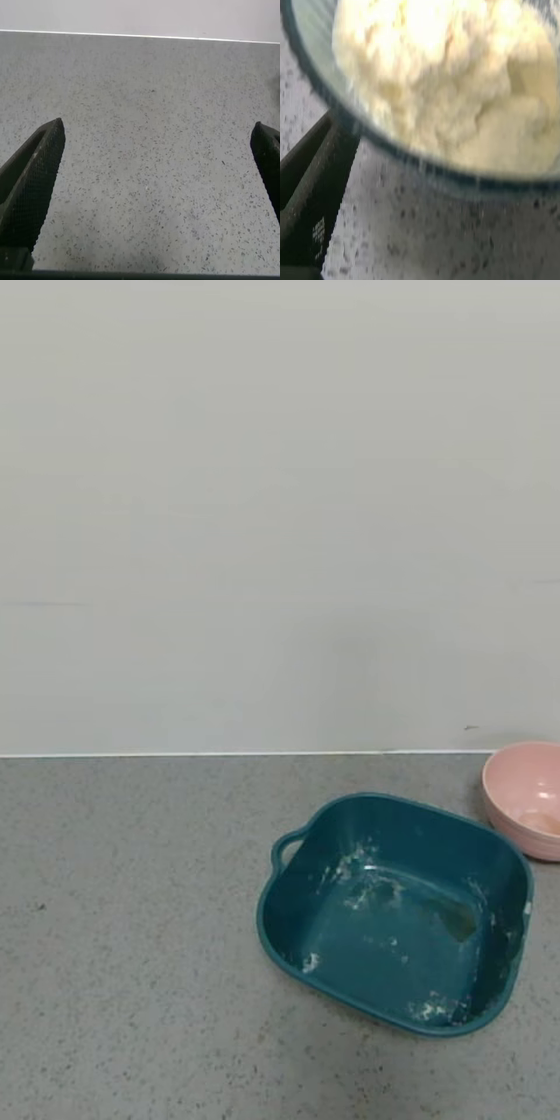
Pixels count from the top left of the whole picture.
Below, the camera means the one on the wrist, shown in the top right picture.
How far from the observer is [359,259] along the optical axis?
0.491ft

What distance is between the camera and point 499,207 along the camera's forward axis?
0.488 feet

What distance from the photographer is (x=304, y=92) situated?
174 millimetres

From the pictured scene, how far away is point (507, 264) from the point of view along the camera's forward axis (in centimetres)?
14.2

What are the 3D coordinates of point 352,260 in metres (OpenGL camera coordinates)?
(-0.030, -0.054, -0.150)

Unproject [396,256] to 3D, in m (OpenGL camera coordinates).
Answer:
(-0.010, -0.052, -0.148)

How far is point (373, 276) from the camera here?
14.7 cm

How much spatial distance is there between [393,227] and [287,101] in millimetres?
85

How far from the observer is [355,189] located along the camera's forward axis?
0.519ft

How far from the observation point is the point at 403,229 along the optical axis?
0.151 meters

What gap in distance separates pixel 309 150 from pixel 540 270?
0.362 ft

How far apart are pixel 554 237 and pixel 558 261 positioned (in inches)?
0.40

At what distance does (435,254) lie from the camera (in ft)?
0.481

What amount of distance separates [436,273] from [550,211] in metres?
0.059

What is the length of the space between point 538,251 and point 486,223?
2.6 centimetres

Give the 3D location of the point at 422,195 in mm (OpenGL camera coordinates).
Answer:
(2, -26, -154)

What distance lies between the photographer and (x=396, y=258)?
0.148 meters
